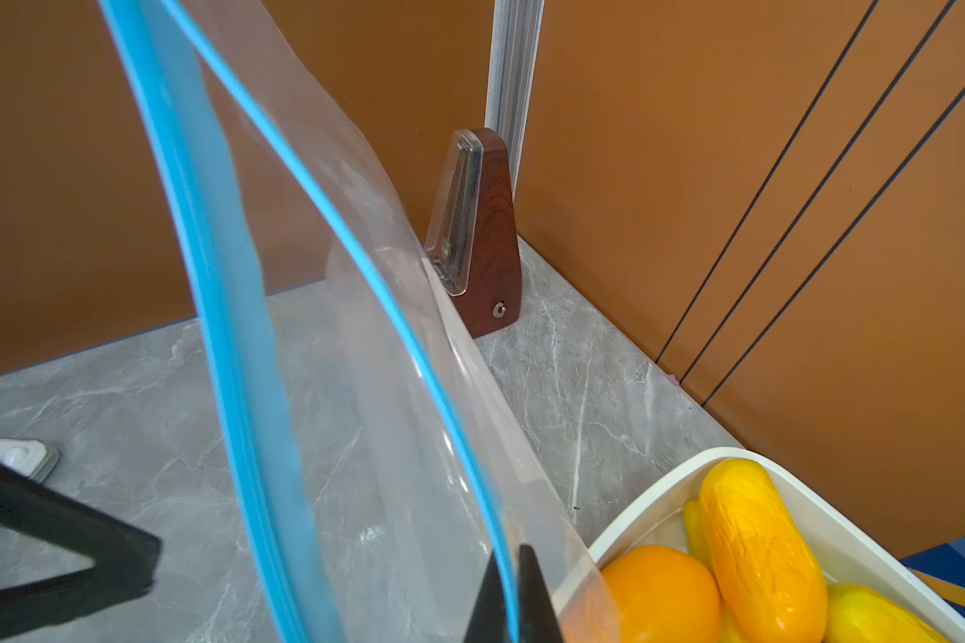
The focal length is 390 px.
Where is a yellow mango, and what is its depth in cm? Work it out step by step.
Location: (765, 563)
Edge pixels: (718, 584), (802, 537)
Apparent span = sqrt((802 - 718)^2 + (584 - 537)^2) = 96 px
Actual span: about 6.1 cm
Depth = focal length * actual span / apparent span = 390 * 6.1 / 96 = 24.8 cm
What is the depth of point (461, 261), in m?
0.398
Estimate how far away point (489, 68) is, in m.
0.509
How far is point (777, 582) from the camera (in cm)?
23.9
